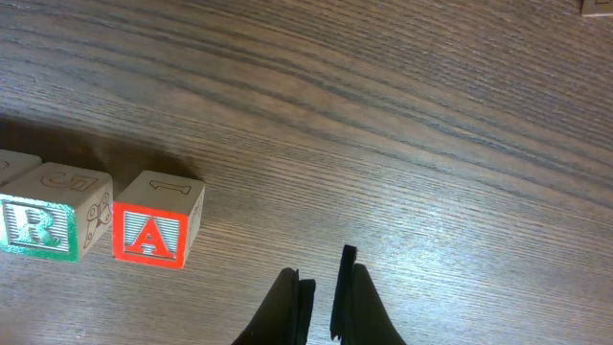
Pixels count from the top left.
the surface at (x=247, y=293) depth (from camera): 7.3 inches
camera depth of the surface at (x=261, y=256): 6.9 inches
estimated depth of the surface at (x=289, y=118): 5.6 inches
